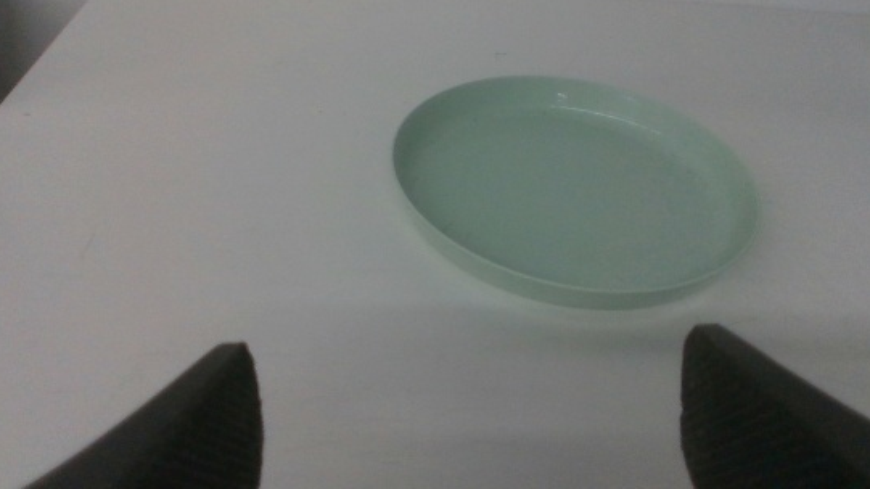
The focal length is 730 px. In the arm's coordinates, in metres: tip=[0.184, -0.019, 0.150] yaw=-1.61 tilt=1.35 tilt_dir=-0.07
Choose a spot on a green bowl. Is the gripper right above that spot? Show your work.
Green bowl: pixel (573, 187)
Going straight down, the gripper lands: below the picture
Error right in the picture ≈ 0.070 m
Error up in the picture ≈ 0.236 m
Picture right, in the arm's axes = (cos(yaw), sin(yaw)) = (cos(-1.61), sin(-1.61)) = (-0.039, -0.999)
Picture up, in the arm's axes = (-sin(yaw), cos(yaw)) = (0.999, -0.039)
Move = error right · picture right + error up · picture up = 0.070 · (-0.039, -0.999) + 0.236 · (0.999, -0.039) = (0.233, -0.079) m
Target = tip + move = (0.184, -0.019) + (0.233, -0.079) = (0.417, -0.098) m
Length of the move = √(0.233² + (-0.079)²) = 0.246 m
Lined up (within 0.02 m)? 0.246 ≥ 0.02, so no
